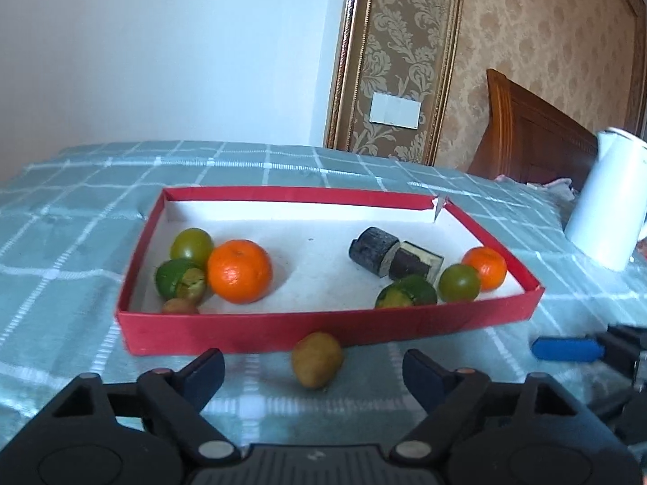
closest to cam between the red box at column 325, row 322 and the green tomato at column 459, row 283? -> It looks like the red box is nearer.
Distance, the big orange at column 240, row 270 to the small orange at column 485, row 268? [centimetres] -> Around 20.0 cm.
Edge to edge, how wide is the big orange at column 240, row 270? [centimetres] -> I'd estimate 4.2 cm.
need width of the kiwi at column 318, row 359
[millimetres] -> 29 mm or so.
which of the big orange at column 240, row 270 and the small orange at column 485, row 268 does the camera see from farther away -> The small orange is deeper.
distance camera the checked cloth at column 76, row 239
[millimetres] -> Close to 261 mm.
